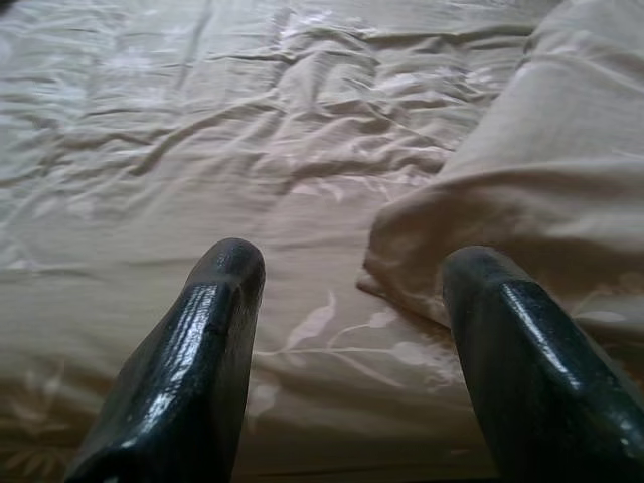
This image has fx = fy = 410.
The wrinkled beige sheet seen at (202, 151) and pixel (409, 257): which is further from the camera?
The wrinkled beige sheet seen at (202, 151), by depth.

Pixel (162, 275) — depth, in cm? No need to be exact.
Roughly 41 cm.

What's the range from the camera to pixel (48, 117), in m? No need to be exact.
It's roughly 0.56 m from the lens.

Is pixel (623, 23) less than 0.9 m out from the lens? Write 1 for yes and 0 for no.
1

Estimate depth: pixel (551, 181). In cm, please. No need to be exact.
33 cm or so.

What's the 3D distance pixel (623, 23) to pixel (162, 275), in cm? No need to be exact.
63 cm or so.

